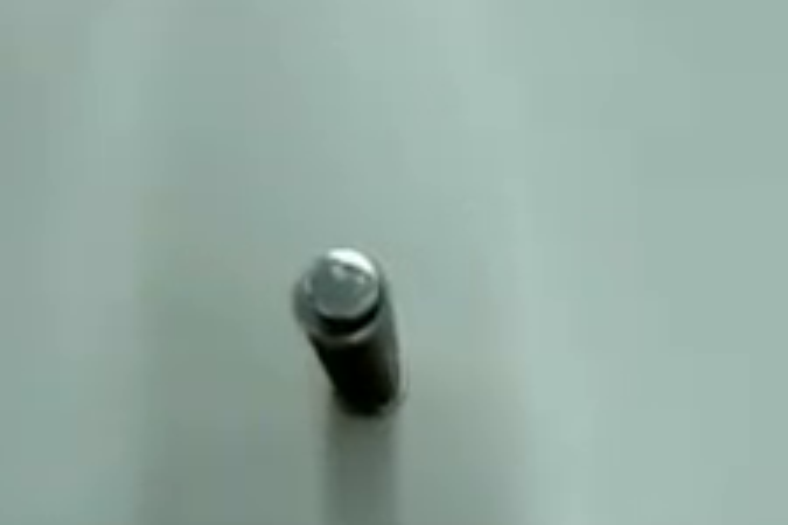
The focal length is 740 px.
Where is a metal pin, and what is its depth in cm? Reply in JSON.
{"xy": [344, 313], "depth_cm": 11.3}
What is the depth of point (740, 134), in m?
0.186
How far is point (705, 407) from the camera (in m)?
0.157
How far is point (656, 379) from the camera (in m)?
0.161
